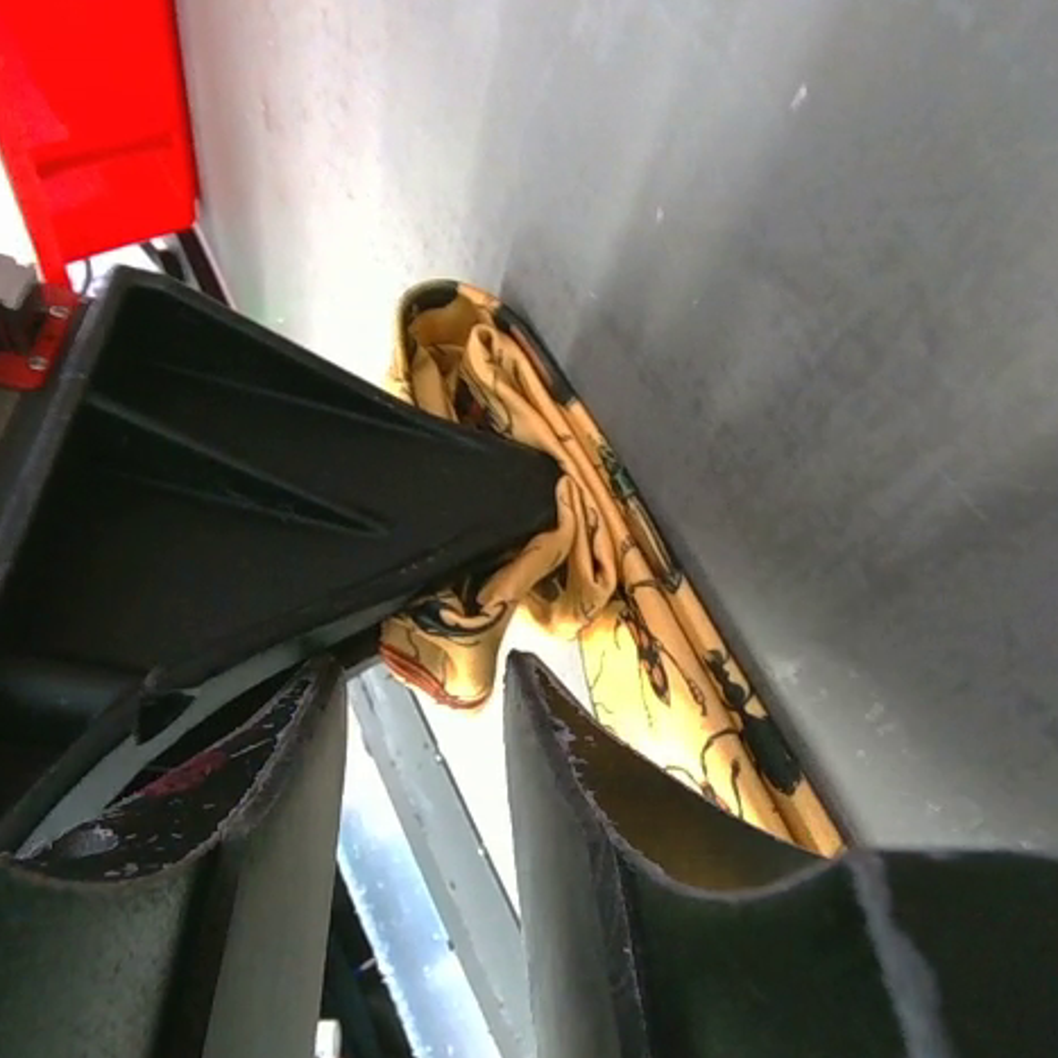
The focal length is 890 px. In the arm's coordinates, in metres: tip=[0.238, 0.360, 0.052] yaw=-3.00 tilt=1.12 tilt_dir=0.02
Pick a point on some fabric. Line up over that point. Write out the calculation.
Fabric: at (596, 581)
Spot straight below the gripper: (432, 666)
Offset right in the image ~ 0.005 m
Offset up in the image ~ 0.012 m
Image right, in the arm's axes = (cos(yaw), sin(yaw)) = (cos(-3.00), sin(-3.00)) = (-0.990, -0.141)
Image up, in the arm's axes = (-sin(yaw), cos(yaw)) = (0.141, -0.990)
Move = offset right * image right + offset up * image up = 0.005 * (-0.990, -0.141) + 0.012 * (0.141, -0.990) = (-0.003, -0.013) m
Target = tip + move = (0.238, 0.360) + (-0.003, -0.013) = (0.235, 0.347) m
Distance to move = sqrt((-0.003)**2 + (-0.013)**2) = 0.013 m
Lined up to begin with (within 0.02 m)? 0.013 < 0.02, so yes
